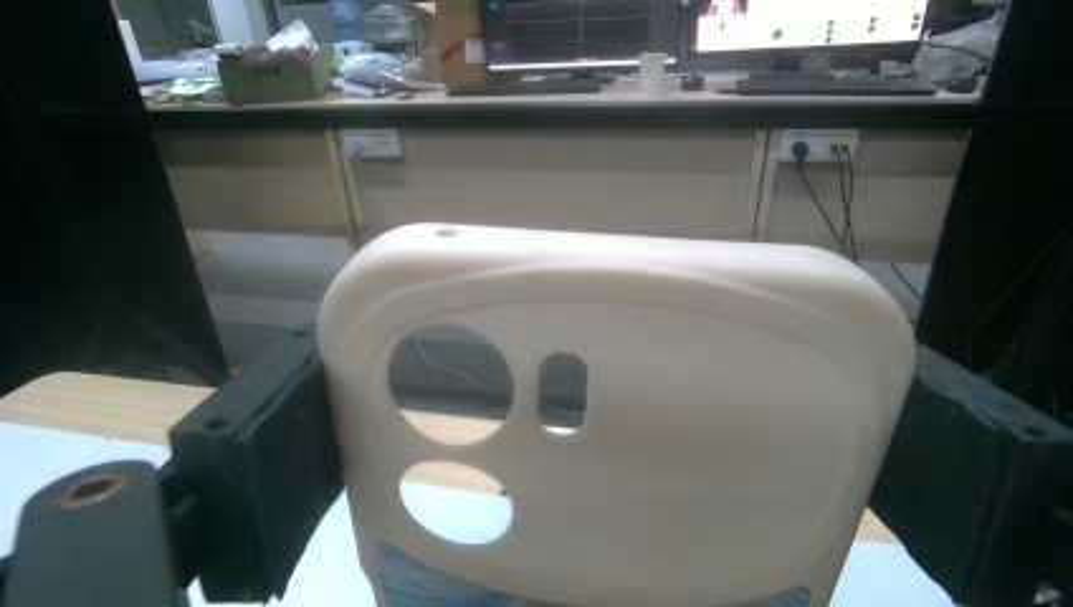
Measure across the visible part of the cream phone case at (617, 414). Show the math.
Real span ≈ 7.8 cm
Edges: (335, 414), (897, 414)
Apparent span = 897 - 335 = 562 px
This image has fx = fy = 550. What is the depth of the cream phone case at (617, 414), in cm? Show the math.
Depth = focal length × real span / apparent span = 550 × 7.8 / 562 = 7.6 cm
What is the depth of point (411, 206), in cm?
169.3
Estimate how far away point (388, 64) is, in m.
1.78
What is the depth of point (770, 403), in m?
0.07
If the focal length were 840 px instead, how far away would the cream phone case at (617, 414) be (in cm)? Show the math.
Depth = focal length × real span / apparent span = 840 × 7.8 / 562 = 11.7 cm
